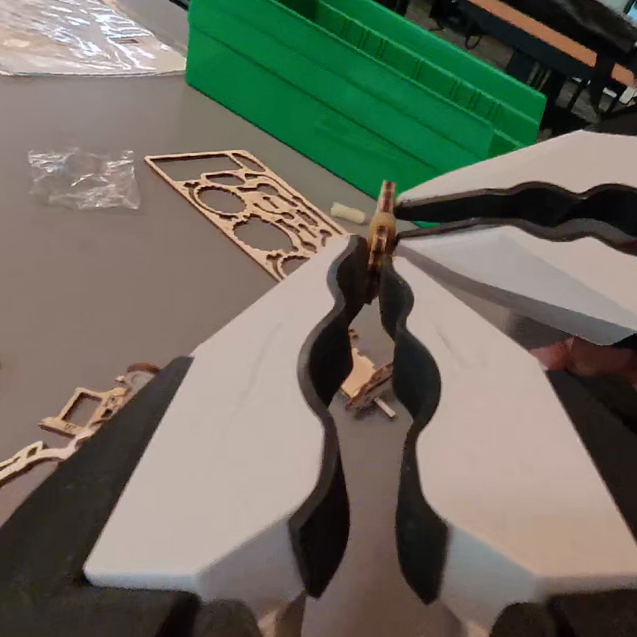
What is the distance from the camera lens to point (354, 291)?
0.113 m

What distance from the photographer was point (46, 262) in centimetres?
30.2

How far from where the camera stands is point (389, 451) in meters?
0.278

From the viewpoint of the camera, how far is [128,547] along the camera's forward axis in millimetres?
71

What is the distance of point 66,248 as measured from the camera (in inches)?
12.38

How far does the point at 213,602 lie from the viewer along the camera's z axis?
6.4 centimetres
